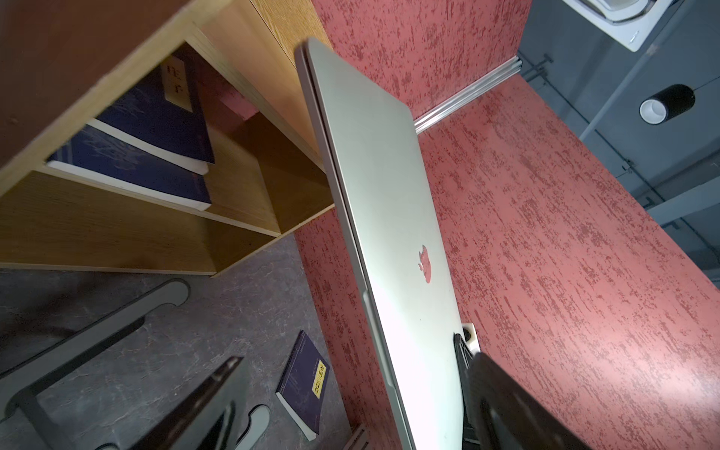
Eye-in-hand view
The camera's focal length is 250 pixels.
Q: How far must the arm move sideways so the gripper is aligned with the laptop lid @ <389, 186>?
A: 24 mm to the right
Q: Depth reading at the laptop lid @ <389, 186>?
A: 191 mm
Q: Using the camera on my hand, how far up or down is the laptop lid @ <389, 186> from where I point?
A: 25 mm up
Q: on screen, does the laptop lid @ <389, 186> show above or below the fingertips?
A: above
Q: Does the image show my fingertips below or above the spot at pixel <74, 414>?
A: above
